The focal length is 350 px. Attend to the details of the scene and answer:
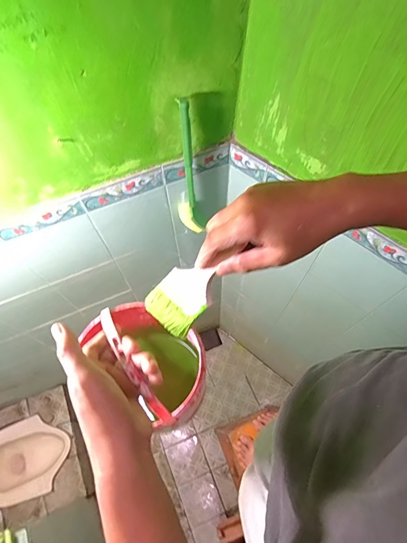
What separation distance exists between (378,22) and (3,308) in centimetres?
114.3

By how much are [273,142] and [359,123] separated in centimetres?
20.2

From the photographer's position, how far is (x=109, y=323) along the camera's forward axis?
413 mm

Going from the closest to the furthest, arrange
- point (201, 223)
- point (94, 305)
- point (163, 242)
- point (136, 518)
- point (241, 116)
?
1. point (136, 518)
2. point (241, 116)
3. point (201, 223)
4. point (163, 242)
5. point (94, 305)

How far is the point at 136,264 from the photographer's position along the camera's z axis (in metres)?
1.150

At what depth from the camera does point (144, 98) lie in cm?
66.1

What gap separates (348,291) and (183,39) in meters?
0.760

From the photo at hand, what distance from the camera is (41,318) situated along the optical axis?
3.952 ft

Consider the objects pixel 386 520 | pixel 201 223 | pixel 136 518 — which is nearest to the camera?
pixel 386 520

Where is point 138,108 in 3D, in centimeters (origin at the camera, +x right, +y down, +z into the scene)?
(-12.5, -31.4, 67.5)

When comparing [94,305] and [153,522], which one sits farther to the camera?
[94,305]

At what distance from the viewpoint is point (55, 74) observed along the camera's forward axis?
56.0 cm

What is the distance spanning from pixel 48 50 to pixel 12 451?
7.040 feet

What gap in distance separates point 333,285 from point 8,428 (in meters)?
1.973

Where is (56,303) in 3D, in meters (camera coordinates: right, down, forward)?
(-0.496, 0.109, 1.181)

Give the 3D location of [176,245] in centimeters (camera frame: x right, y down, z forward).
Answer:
(-8.9, -8.6, 115.7)

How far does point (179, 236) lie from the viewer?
44.29 inches

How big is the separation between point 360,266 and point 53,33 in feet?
2.676

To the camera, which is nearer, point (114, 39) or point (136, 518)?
point (136, 518)

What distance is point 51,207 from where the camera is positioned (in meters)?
0.801

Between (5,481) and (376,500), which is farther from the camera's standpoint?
(5,481)

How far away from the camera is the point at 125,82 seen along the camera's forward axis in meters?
0.617

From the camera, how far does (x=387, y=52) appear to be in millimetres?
484
